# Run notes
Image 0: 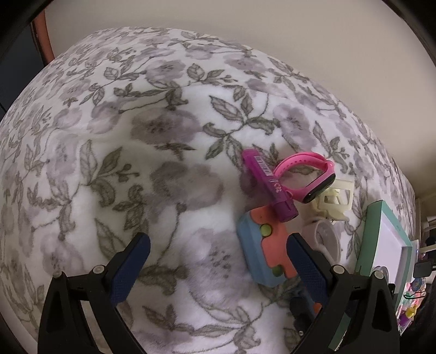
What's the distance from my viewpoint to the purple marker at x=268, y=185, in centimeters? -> 13.7
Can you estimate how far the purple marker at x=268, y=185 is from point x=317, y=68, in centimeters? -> 32.6
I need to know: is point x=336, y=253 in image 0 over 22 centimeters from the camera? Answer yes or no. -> no
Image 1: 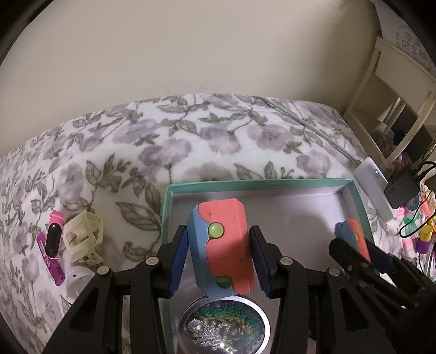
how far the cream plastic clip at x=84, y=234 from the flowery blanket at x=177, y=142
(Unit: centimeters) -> 16.5
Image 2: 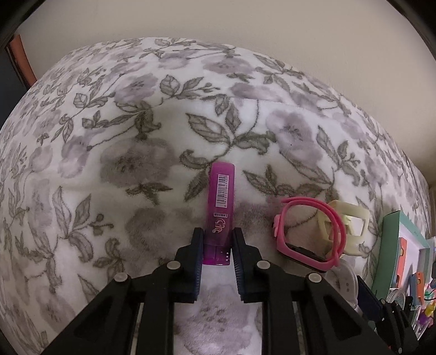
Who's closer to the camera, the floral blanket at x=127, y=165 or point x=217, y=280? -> point x=217, y=280
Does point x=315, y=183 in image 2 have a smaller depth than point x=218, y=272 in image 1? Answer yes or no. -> no
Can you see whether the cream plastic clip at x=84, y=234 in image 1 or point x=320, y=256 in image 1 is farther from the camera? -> point x=320, y=256 in image 1
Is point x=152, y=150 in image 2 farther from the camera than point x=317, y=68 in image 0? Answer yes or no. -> no
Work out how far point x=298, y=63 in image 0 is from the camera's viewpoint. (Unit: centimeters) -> 25.6
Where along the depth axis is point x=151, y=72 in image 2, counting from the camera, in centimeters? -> 20.4
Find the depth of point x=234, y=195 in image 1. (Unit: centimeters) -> 17.3
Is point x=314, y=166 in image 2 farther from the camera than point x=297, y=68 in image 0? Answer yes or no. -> no
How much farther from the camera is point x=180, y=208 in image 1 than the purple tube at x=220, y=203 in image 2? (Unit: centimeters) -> 4.4
